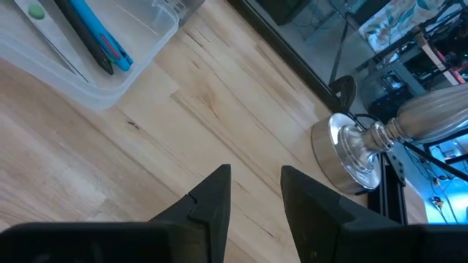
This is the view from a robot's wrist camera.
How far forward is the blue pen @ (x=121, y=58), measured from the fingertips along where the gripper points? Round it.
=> The blue pen @ (x=121, y=58): 12 centimetres.
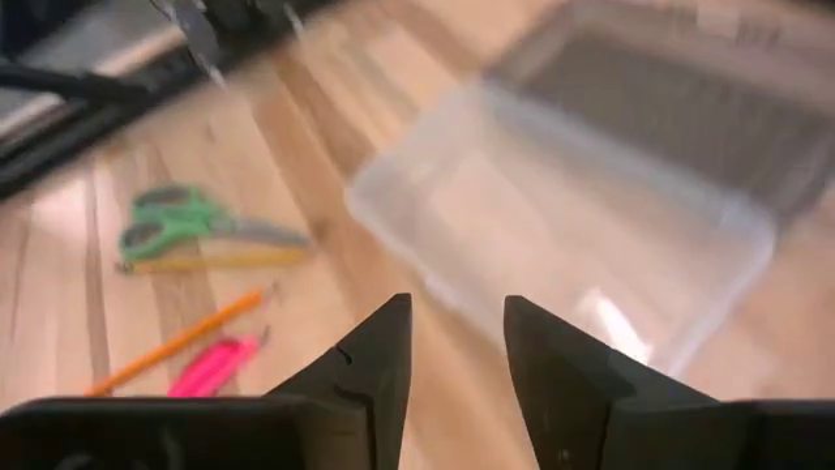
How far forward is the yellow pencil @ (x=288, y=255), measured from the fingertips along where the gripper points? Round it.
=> The yellow pencil @ (x=288, y=255): 20 centimetres.
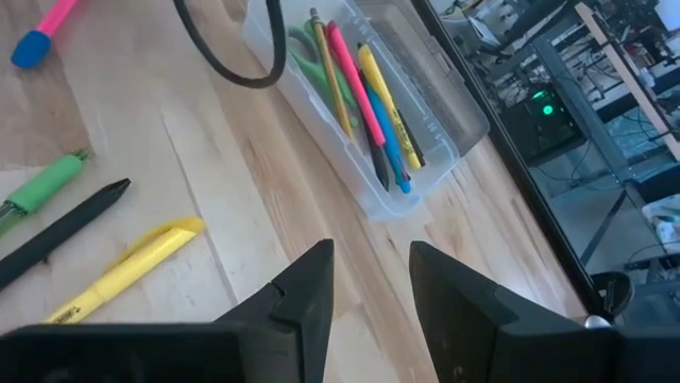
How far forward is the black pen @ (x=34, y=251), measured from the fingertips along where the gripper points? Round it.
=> The black pen @ (x=34, y=251): 4 centimetres.
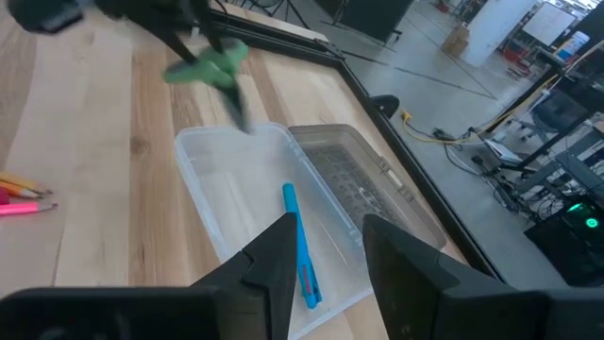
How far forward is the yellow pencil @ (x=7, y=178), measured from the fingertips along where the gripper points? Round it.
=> The yellow pencil @ (x=7, y=178): 12 centimetres.
